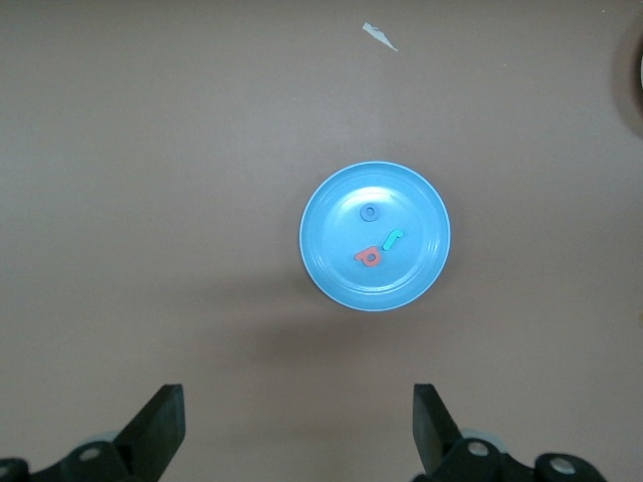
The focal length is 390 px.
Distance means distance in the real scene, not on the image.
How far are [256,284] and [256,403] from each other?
6.84 inches

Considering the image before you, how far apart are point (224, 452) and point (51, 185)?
1.453 feet

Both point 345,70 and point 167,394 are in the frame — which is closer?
point 167,394

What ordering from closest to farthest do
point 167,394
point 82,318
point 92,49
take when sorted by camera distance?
point 167,394
point 92,49
point 82,318

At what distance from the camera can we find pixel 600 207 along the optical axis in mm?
536

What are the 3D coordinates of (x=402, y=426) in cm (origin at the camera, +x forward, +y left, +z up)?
(56.6, -11.4, -26.4)

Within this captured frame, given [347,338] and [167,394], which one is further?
[347,338]

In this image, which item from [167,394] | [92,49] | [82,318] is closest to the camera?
[167,394]

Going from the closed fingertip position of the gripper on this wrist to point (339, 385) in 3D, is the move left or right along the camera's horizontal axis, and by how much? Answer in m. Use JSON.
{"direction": "right", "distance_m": 0.031}

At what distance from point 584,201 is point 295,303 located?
42.3cm

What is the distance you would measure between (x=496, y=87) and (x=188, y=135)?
1.352 feet

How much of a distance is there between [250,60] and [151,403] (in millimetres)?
472

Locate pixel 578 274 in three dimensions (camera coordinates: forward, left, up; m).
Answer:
(0.546, -0.359, -0.041)

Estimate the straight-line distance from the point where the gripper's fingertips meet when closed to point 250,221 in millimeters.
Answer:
384

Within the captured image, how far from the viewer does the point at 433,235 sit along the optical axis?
1.709 ft

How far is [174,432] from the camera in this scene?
0.463 ft

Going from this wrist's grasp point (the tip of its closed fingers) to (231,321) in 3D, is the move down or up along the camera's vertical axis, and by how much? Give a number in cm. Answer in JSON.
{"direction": "down", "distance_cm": 4.4}

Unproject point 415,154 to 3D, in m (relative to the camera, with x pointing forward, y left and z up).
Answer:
(0.520, -0.122, 0.122)

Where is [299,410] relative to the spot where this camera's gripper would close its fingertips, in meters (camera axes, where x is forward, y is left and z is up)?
(0.395, 0.025, -0.175)

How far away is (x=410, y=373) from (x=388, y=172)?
286 millimetres

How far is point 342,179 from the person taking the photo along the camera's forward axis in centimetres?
50.9

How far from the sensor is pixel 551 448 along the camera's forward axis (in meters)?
0.577

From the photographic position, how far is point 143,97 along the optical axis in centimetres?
50.2

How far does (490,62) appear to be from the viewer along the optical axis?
508 millimetres

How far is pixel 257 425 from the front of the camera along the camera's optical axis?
56.1 centimetres

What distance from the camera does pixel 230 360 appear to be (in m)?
0.548
